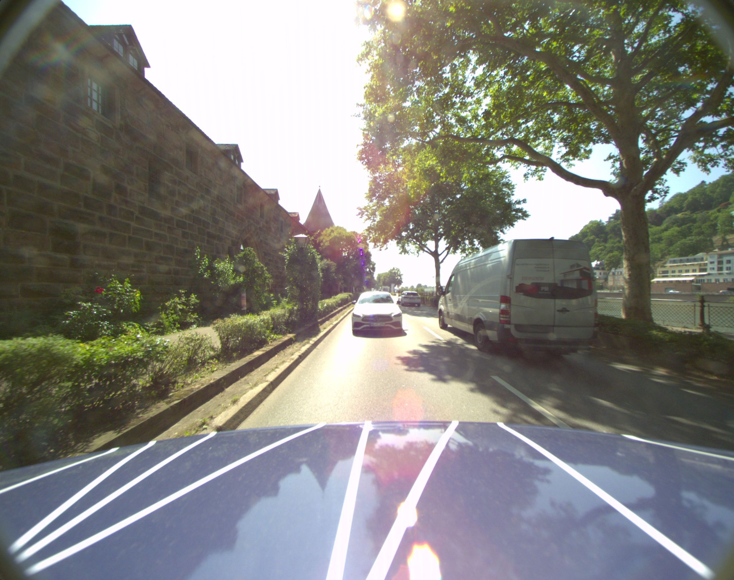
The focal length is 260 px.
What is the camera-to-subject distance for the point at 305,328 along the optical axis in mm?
8918

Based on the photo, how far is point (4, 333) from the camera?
18.9 ft

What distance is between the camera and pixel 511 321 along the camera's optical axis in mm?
4785

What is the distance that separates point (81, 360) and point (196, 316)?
871 centimetres

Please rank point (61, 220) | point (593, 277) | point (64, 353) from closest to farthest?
1. point (593, 277)
2. point (64, 353)
3. point (61, 220)

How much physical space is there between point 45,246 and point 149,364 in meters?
7.44

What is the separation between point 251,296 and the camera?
1364 centimetres

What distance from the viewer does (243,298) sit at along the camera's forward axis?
40.9 feet

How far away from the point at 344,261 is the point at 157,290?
26012 mm

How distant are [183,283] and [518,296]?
13.1 m

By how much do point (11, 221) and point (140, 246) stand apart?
3439 millimetres

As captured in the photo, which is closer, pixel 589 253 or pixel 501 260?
pixel 589 253

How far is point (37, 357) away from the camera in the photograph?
506 cm

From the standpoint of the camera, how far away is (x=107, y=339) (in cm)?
646

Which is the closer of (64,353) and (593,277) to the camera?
(593,277)

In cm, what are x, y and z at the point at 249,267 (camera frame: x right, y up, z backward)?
(-621, 134, -1351)

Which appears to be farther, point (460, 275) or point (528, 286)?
point (460, 275)

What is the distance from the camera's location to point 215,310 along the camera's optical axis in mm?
11690

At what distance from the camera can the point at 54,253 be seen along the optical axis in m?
6.80

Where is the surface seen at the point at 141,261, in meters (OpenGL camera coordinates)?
(-8.28, 1.15, -9.40)

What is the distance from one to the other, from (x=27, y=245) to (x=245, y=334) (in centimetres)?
639

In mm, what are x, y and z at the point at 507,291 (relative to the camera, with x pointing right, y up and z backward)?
(2768, 22, -5137)

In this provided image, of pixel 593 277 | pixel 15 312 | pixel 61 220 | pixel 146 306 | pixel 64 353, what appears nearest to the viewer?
pixel 593 277
